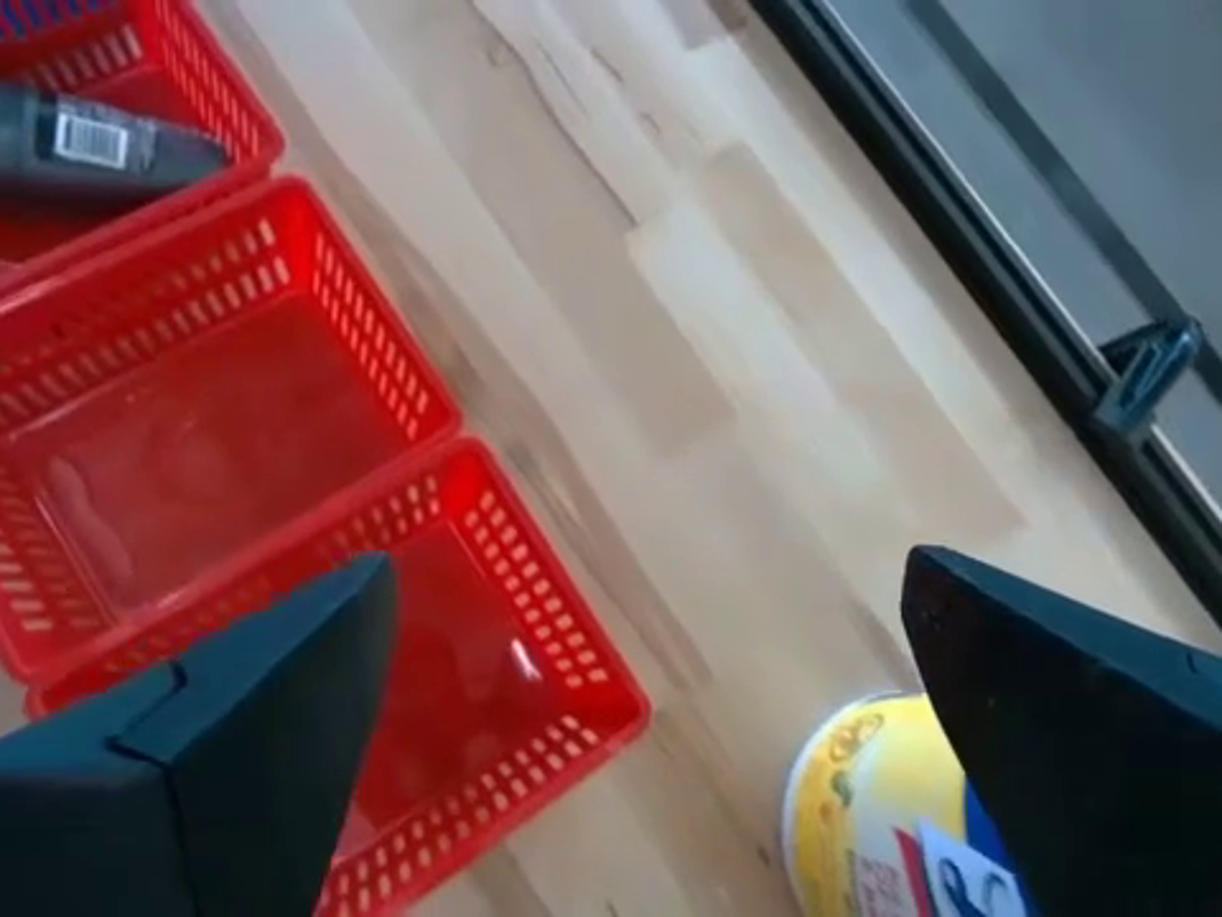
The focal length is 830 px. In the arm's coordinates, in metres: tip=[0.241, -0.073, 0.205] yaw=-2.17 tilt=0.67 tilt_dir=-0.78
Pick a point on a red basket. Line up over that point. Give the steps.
Red basket: pixel (118, 421)
Going straight down, the gripper lands at: (537, 672)
Gap right in the picture ≈ -0.160 m
Gap up in the picture ≈ 0.089 m
Picture right, in the arm's axes = (cos(yaw), sin(yaw)) = (cos(-2.17), sin(-2.17)) = (-0.564, -0.826)
Picture up, in the arm's axes = (-sin(yaw), cos(yaw)) = (0.826, -0.564)
Move = gap right * picture right + gap up * picture up = -0.160 * (-0.564, -0.826) + 0.089 * (0.826, -0.564) = (0.164, 0.082) m
New position = tip + move = (0.241, -0.073) + (0.164, 0.082) = (0.405, 0.009) m
Distance to move = sqrt(0.164^2 + 0.082^2) = 0.183 m
Already lined up (within 0.02 m)? 0.183 >= 0.02, so no
